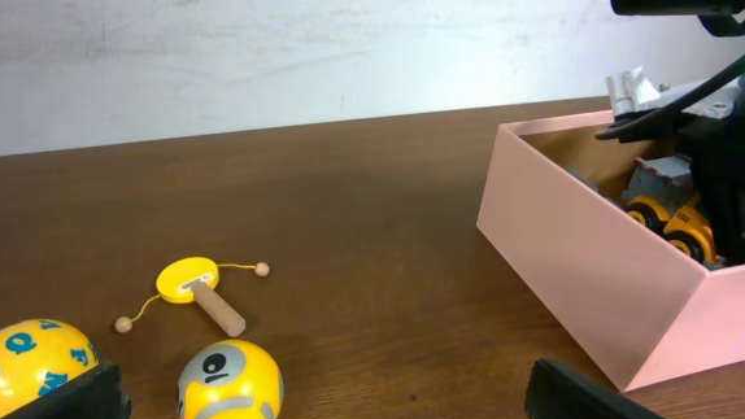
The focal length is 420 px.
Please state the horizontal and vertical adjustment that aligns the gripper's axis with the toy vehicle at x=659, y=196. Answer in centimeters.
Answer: Right 27.2 cm, down 5.1 cm.
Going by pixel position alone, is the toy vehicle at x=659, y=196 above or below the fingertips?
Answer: Above.
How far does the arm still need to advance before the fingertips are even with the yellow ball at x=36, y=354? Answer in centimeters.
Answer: 10.1 cm.
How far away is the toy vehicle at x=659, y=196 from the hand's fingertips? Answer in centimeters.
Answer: 37.5 cm.
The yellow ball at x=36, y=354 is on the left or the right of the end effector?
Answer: Left.
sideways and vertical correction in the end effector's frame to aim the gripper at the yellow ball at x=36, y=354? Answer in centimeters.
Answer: Left 15.7 cm, down 8.4 cm.
